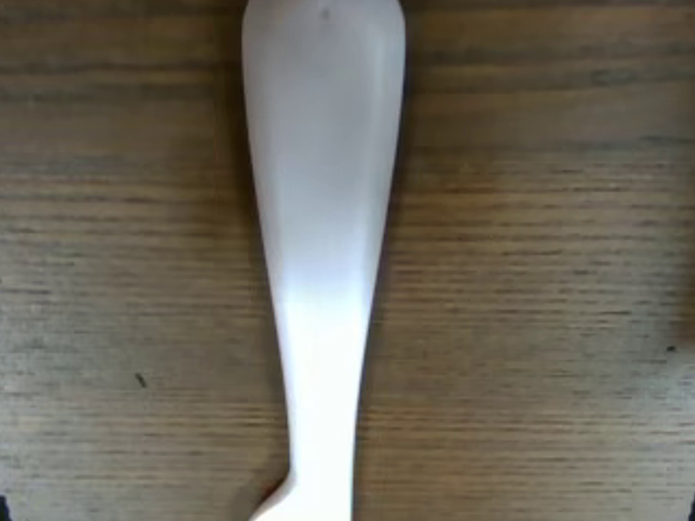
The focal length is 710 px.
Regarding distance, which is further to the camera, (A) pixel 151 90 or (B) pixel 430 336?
(B) pixel 430 336

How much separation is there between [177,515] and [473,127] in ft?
0.329

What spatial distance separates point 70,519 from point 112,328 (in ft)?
0.171

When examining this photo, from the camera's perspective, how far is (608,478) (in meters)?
0.142

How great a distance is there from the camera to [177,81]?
4.11 inches

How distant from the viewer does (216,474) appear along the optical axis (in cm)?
14.2

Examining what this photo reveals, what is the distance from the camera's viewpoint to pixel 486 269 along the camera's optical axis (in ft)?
0.389

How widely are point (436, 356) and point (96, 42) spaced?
0.075 metres

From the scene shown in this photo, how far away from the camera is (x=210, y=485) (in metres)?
0.143

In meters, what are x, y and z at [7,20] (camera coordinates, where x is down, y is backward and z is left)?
(-0.034, -0.100, 0.048)

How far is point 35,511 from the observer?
0.147 meters

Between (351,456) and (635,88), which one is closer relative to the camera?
(635,88)

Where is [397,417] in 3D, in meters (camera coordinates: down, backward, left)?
(0.030, -0.134, -0.010)

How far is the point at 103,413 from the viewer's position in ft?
0.440

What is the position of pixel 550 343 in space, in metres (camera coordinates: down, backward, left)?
(0.015, -0.126, -0.036)

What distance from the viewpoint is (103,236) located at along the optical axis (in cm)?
11.6

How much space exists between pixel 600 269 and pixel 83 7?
0.293 ft

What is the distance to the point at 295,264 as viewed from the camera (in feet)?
0.362

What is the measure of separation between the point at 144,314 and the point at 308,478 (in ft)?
0.148

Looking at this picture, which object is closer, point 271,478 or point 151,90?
point 151,90

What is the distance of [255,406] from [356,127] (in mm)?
60
